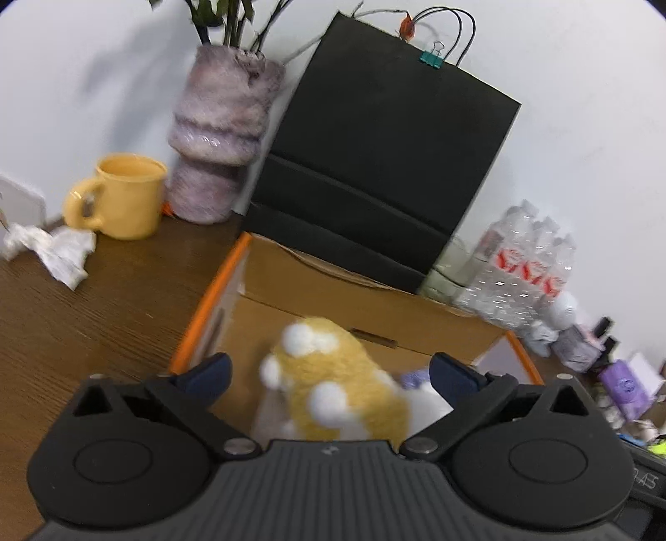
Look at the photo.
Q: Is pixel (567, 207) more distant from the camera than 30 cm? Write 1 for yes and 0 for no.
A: 1
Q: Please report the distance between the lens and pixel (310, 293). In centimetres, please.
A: Around 31.3 cm.
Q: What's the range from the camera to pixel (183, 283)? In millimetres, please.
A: Depth: 296 mm.
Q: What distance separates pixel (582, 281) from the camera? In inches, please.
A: The camera is 20.2 in from pixel (582, 281).
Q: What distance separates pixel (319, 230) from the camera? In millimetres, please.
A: Roughly 387 mm from the viewpoint.
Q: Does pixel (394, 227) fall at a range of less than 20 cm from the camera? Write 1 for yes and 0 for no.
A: 0
